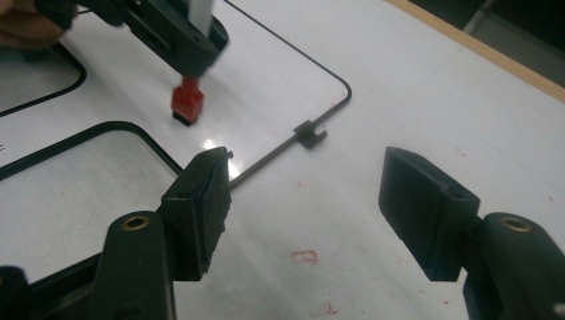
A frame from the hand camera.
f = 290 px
- Estimate how far from the lens the whiteboard located at (279, 80) is. [m] Format: JSON
- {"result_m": 0.237}
- The small black clip located at (311, 134) vs the point at (148, 36), which is nearer the lens? Format: JSON
- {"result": "point at (148, 36)"}
- I'd like to know which is nearer the camera: the point at (77, 214) or the point at (324, 146). Format: JSON
- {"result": "point at (77, 214)"}
- Does the point at (251, 287) sit beyond the 0.06m mark from the camera? Format: JSON
- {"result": true}
- Distance of the point at (483, 187) from the lens (m)? Format: JSON
- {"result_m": 0.217}
- Which one is less deep in the scene, the point at (447, 152) or the point at (100, 163)? Format: JSON
- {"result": "point at (100, 163)"}
- Checking: how far is the point at (251, 287) from the whiteboard located at (279, 80) (m)? Format: JSON
- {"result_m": 0.159}
